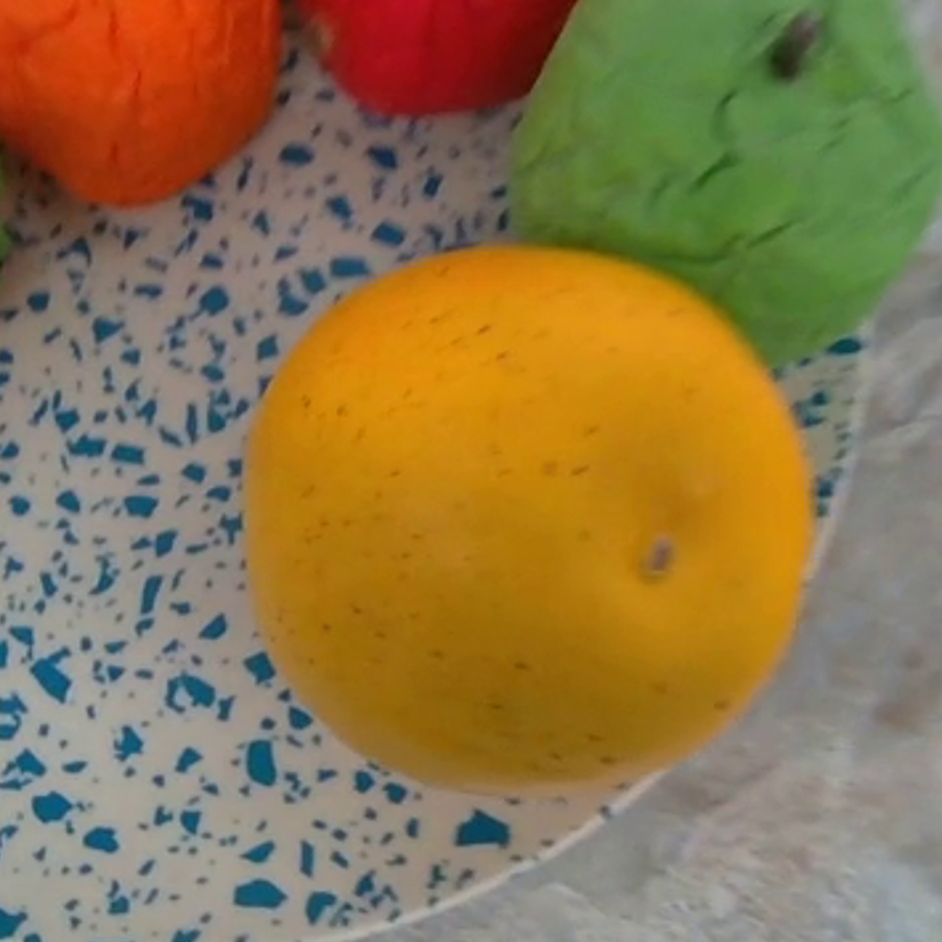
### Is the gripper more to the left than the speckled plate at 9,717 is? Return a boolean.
False

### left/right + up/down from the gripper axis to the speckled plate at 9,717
Left 0.078 m, then down 0.044 m.

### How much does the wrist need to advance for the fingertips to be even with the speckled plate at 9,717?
0.068 m.

